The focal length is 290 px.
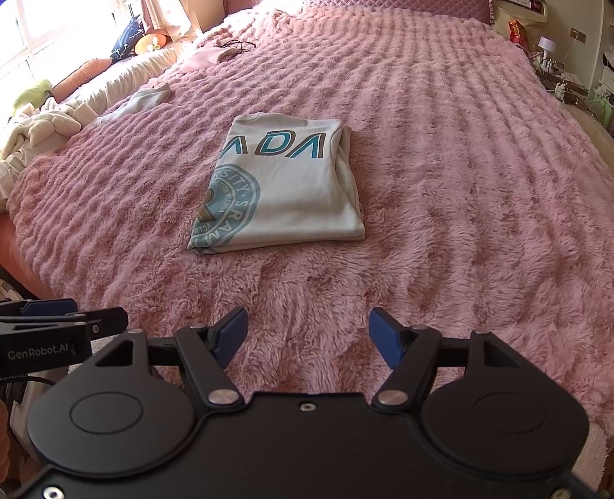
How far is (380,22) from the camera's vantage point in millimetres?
1193

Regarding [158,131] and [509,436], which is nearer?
[509,436]

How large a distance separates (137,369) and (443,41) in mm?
1680

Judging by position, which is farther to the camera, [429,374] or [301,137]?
[301,137]

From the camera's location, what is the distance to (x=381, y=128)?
51.5cm

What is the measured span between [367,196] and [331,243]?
98mm

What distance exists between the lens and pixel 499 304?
27.7 cm

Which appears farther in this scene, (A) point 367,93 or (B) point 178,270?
(A) point 367,93

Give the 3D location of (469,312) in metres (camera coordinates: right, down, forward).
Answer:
(0.183, 0.074, 0.282)

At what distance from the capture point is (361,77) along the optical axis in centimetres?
71.7

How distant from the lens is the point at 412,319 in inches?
11.65

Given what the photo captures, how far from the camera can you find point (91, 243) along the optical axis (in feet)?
1.328

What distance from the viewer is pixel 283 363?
0.286 metres

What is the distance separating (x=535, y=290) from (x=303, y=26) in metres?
1.719

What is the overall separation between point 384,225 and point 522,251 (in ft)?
0.670

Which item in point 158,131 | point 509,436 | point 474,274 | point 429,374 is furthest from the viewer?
point 158,131

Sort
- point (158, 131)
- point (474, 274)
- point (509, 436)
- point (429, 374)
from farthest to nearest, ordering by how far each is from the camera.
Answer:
point (158, 131) → point (474, 274) → point (429, 374) → point (509, 436)

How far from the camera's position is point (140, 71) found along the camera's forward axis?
3.518 ft

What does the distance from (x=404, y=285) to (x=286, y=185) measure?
0.221 m

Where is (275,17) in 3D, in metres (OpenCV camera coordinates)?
(-0.212, -1.442, 1.342)

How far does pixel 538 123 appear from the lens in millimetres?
499

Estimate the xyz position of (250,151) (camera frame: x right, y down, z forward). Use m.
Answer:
(-0.103, -0.170, 0.475)

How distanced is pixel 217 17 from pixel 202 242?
2059mm
